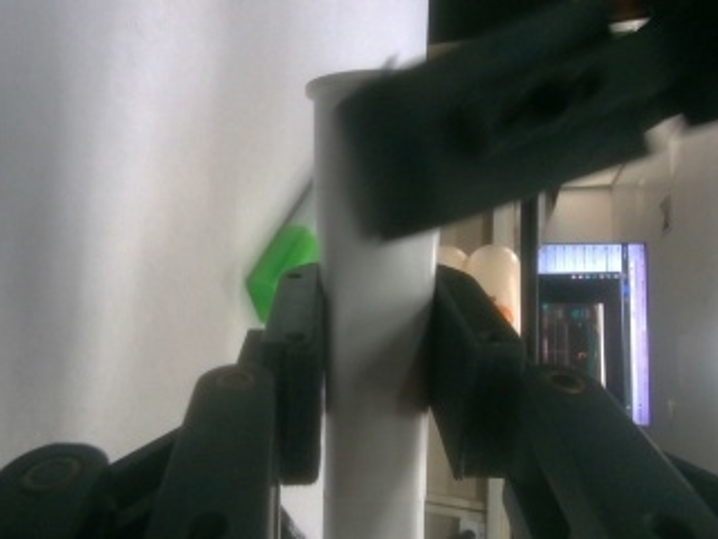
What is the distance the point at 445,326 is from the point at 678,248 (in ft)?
14.945

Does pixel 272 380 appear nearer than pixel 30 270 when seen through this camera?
Yes

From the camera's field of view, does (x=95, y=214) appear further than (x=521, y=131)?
Yes

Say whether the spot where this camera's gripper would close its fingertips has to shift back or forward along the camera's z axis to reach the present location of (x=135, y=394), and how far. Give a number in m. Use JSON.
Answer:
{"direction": "forward", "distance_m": 0.018}

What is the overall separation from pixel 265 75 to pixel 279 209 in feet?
0.186

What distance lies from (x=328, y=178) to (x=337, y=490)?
5.4 centimetres

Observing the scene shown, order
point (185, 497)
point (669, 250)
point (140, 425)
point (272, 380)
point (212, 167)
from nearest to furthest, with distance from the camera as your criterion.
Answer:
1. point (185, 497)
2. point (272, 380)
3. point (140, 425)
4. point (212, 167)
5. point (669, 250)

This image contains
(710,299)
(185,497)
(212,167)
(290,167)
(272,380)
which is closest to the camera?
(185,497)

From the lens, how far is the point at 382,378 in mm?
83

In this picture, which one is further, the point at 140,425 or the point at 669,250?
the point at 669,250

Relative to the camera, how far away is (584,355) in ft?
6.011

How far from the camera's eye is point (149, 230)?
0.136 meters

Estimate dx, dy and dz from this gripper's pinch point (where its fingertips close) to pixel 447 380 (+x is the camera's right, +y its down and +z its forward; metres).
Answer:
(0.012, 0.011, -0.033)

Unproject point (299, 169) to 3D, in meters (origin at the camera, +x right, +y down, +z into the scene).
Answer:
(-0.029, -0.048, 0.233)

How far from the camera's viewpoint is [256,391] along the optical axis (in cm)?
6.5

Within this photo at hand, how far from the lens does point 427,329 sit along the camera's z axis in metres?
0.084

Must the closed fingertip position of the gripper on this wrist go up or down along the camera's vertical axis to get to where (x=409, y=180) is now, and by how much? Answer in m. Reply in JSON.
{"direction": "up", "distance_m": 0.018}

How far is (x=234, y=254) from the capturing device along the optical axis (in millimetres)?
179

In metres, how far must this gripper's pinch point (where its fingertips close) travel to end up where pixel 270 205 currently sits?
0.106

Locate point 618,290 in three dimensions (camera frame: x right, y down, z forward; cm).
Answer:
(93.0, 7.6, 181.1)

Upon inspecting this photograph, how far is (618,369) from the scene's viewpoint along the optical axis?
5.922 ft

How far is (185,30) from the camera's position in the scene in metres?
0.151

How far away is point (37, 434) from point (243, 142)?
121 millimetres

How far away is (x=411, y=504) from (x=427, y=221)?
0.054m

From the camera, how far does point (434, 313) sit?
86 mm

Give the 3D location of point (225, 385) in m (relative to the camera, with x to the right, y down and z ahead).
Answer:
(-0.018, 0.016, 0.066)

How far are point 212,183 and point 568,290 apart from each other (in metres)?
1.879
